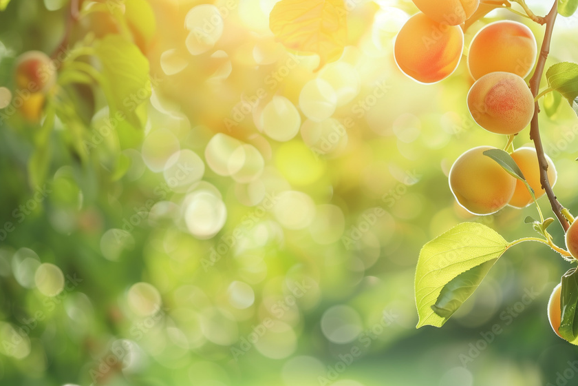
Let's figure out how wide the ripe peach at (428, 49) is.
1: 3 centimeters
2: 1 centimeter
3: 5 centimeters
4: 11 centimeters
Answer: 3
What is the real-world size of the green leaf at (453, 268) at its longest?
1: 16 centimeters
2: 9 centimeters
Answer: 2
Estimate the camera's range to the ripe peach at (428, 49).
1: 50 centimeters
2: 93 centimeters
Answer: 1
